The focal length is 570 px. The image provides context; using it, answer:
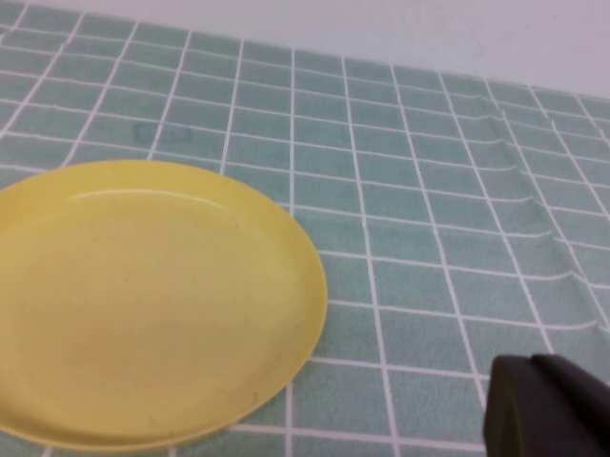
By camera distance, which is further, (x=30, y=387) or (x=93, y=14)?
(x=93, y=14)

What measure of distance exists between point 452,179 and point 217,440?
0.873 ft

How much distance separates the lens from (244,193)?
0.356m

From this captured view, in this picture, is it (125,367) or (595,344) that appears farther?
(595,344)

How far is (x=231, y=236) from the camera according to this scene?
341mm

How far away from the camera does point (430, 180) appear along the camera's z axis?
421mm

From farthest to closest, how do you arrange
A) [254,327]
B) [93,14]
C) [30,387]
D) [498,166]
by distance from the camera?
1. [93,14]
2. [498,166]
3. [254,327]
4. [30,387]

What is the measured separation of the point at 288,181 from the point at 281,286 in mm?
98

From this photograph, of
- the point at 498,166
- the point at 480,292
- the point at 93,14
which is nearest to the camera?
the point at 480,292

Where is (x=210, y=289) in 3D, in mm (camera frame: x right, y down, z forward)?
(-47, 30, 309)

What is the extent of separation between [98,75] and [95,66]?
0.048ft

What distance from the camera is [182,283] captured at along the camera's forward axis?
1.015 feet

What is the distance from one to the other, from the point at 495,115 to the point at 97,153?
0.332 m

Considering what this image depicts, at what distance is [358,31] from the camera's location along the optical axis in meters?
0.524

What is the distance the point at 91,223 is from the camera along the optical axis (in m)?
0.329

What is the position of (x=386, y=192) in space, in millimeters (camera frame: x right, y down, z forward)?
(62, -30, 402)

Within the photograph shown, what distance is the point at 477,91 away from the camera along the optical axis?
533mm

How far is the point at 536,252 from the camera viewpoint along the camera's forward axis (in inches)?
15.06

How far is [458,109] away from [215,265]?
288mm

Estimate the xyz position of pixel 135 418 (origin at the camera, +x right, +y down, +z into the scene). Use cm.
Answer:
(-6.9, 7.8, 24.7)

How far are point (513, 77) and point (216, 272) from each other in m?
0.385

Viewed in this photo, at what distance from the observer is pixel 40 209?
1.075 ft

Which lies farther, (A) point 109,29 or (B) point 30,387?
(A) point 109,29
